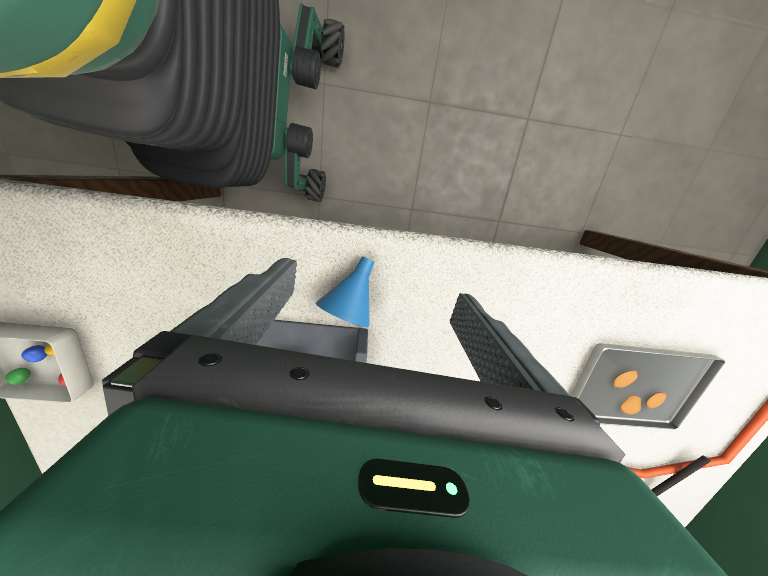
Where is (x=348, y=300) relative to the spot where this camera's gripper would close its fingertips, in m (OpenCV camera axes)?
(-0.051, 0.016, 0.240)

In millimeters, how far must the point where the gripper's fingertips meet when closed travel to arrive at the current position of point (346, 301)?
245

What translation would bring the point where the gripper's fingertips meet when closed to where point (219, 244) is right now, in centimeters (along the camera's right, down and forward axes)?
(-27.3, -7.7, 27.1)

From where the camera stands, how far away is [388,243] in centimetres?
46.7

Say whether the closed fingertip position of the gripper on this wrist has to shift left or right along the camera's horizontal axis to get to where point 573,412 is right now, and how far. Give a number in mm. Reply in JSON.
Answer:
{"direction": "right", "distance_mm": 57}

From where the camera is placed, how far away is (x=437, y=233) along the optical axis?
1.23m

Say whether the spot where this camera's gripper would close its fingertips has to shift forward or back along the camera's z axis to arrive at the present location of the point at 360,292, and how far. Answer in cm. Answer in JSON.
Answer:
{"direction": "forward", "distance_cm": 25.3}

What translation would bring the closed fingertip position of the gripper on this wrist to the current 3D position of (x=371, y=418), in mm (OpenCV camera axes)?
(2, 25, -128)

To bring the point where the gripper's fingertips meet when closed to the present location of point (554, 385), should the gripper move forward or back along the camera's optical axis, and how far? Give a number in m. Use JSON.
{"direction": "back", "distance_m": 0.081}

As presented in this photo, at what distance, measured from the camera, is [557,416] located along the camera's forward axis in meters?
0.07

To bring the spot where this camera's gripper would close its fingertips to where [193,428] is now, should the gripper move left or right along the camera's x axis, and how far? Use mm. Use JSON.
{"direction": "left", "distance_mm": 28}

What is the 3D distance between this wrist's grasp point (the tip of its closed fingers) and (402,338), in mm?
369

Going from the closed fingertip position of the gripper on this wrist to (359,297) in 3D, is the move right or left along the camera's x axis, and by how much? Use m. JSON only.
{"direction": "left", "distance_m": 0.035}

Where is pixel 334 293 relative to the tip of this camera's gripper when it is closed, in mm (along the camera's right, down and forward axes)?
(-75, 6, 248)

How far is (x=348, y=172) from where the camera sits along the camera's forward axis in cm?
111.9

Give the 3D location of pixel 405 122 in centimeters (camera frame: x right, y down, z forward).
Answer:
(8.4, -64.9, 105.9)

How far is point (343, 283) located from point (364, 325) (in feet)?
0.25

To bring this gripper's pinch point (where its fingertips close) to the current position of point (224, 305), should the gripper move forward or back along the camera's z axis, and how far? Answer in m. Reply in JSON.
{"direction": "back", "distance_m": 0.080}

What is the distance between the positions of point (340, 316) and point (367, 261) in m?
0.10

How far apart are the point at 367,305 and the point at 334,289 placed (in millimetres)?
60
